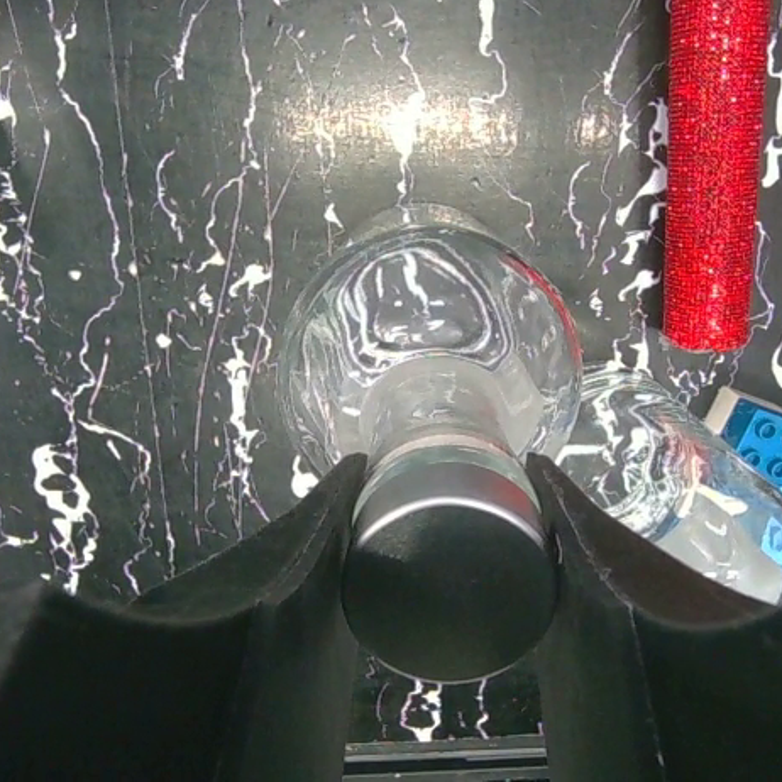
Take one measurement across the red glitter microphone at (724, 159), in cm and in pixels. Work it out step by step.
Real size ~ 3.7 cm
Edges: (670, 158), (759, 161)
Apparent size = sqrt((759 - 670)**2 + (161 - 158)**2) = 89 px
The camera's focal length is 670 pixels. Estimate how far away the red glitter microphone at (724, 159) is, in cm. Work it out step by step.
Distance from the camera = focal length * real size / apparent size = 670 * 3.7 / 89 = 27.9 cm
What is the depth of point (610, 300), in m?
0.333
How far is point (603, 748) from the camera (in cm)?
7.3
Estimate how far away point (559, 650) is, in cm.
9.9
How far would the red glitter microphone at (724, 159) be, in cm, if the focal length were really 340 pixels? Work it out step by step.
Distance from the camera = focal length * real size / apparent size = 340 * 3.7 / 89 = 14.1 cm
